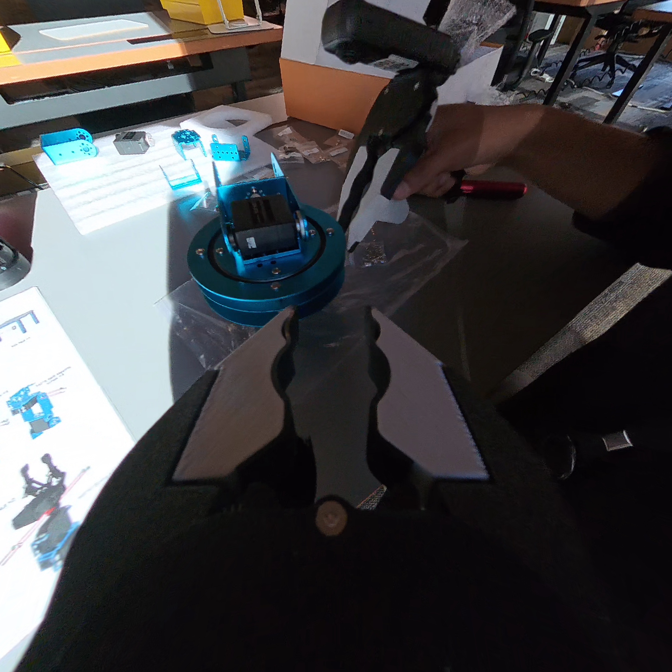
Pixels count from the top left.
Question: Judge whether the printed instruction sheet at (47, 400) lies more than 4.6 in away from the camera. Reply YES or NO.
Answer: YES.

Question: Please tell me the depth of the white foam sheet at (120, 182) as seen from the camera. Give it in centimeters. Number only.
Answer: 41.4

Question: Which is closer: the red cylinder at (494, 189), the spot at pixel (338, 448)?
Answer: spot at pixel (338, 448)

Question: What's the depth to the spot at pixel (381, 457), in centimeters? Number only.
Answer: 7.3

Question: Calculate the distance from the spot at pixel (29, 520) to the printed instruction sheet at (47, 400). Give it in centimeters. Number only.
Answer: 8.8

